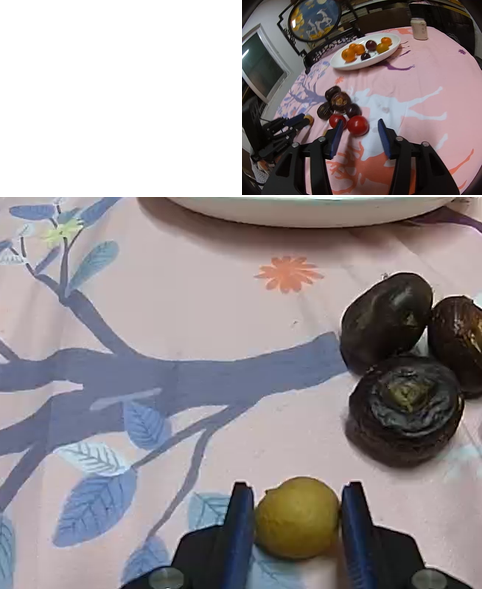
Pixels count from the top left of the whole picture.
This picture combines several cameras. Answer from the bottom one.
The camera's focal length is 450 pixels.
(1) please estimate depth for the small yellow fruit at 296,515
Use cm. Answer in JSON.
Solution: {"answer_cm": 12.4}
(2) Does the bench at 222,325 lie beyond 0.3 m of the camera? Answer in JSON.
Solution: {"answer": false}
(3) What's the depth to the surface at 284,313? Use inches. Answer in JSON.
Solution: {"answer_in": 8.2}
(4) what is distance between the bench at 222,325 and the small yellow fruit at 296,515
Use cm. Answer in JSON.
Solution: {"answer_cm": 10.8}
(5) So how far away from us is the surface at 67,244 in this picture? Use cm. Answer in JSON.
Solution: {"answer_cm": 27.3}
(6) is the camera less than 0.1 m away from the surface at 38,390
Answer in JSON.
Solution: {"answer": false}
